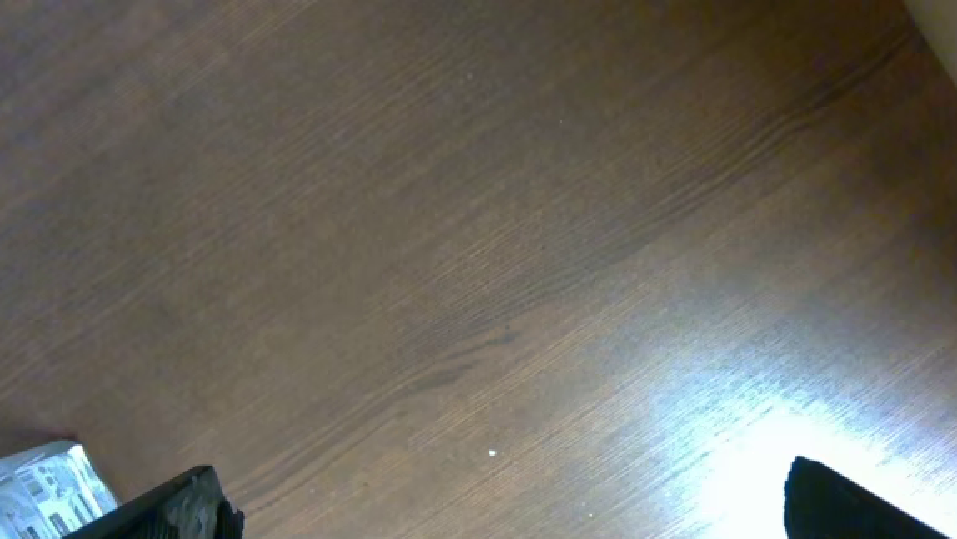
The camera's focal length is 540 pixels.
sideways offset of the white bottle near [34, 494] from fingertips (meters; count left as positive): +0.278
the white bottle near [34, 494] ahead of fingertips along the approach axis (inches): 6.9
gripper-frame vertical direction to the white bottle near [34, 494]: down
